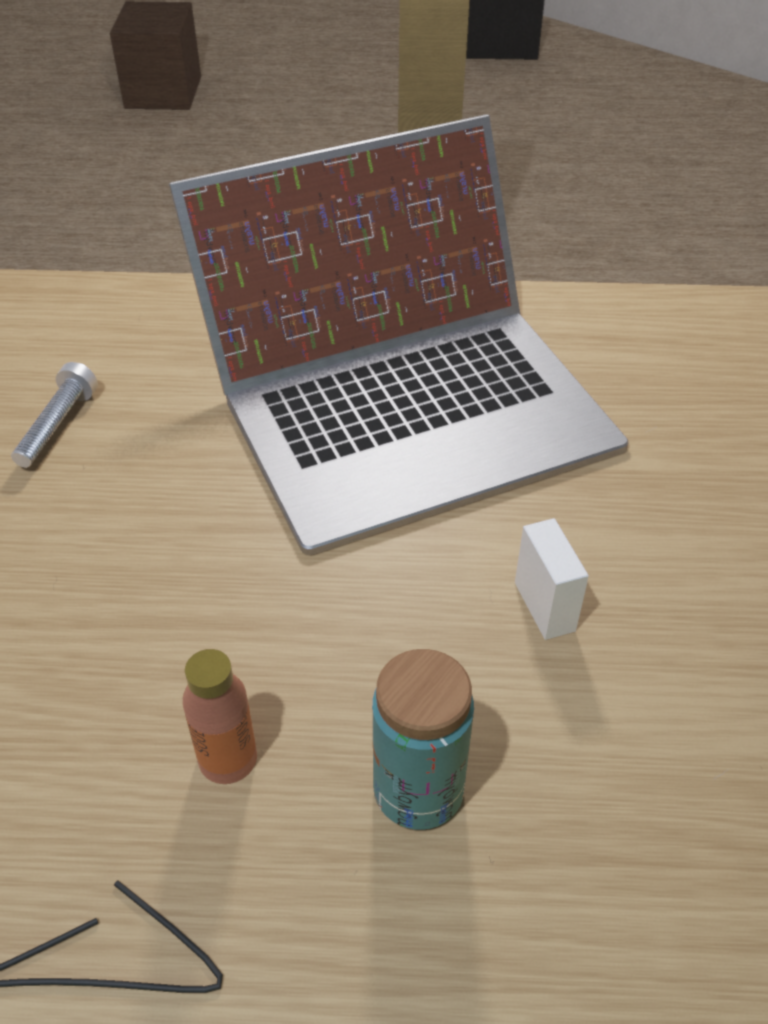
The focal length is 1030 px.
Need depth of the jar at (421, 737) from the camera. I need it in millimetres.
~627 millimetres
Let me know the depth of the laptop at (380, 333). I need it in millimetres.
~1050 millimetres
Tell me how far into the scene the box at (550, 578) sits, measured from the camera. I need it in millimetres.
~783 millimetres
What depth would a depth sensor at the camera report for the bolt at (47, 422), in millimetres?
~963 millimetres
